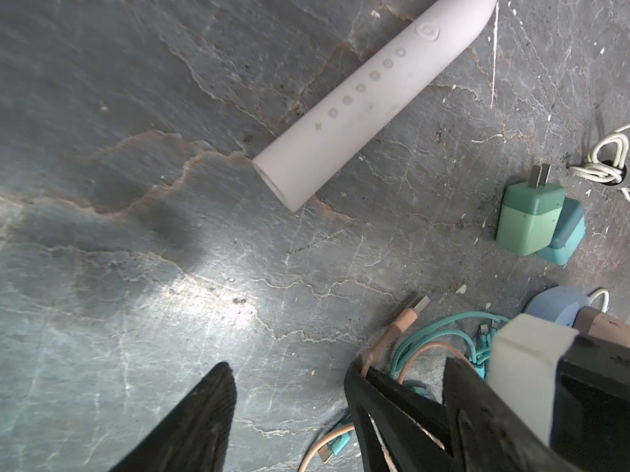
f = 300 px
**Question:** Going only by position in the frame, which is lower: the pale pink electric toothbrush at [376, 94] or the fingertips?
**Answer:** the fingertips

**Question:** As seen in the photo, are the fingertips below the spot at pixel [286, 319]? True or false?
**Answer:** true

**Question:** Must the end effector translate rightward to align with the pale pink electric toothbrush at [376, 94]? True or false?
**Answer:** true

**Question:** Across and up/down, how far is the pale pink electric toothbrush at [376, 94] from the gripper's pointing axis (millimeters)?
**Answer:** right by 14 millimeters; up by 75 millimeters

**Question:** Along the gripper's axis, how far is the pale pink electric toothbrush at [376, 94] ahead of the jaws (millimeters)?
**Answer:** 61 millimeters

